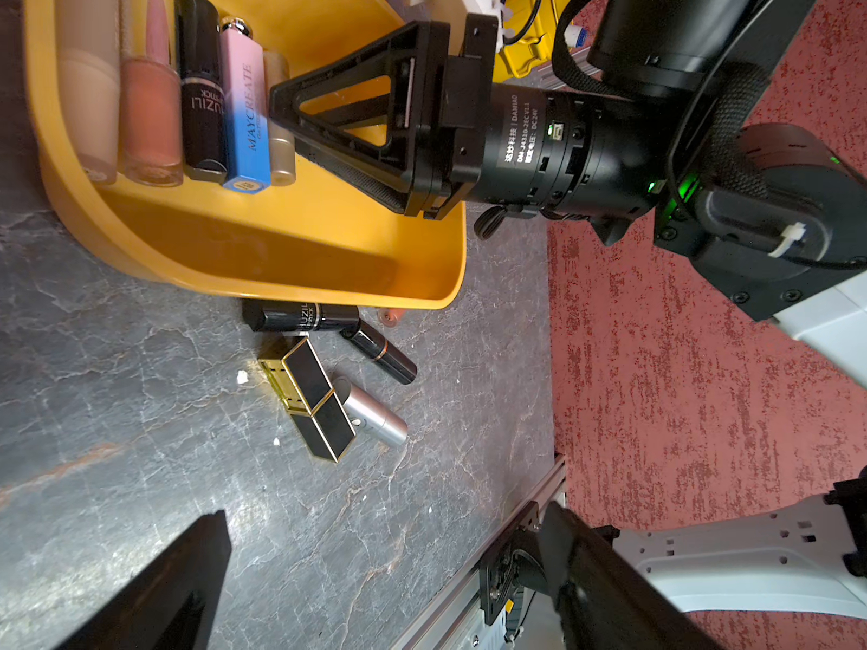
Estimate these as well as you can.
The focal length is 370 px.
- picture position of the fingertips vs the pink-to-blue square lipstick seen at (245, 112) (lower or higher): Lower
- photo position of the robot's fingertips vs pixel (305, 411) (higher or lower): Lower
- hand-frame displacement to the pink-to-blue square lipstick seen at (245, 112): Left: 7.0 cm, up: 9.3 cm, forward: 14.7 cm
